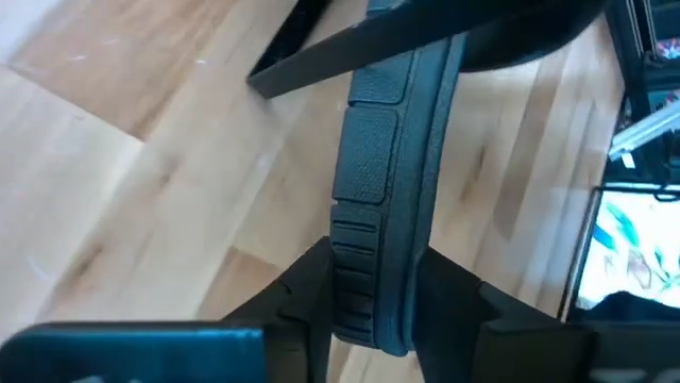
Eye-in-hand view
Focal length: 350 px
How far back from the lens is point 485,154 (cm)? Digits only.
25

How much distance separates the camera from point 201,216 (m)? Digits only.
0.13

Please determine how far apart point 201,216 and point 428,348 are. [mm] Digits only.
92

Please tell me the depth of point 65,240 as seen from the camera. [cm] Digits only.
10

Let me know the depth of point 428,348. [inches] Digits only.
3

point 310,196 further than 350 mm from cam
no

